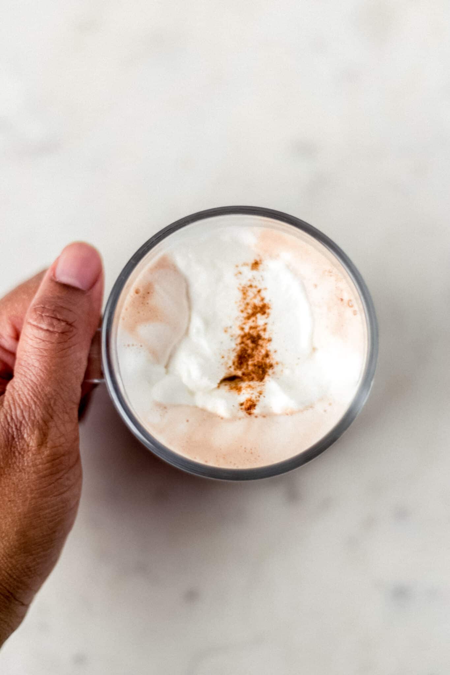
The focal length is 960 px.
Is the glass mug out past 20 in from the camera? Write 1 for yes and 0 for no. 0
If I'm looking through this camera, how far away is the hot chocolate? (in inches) 12 in.
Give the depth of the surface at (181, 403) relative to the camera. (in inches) 12 in.
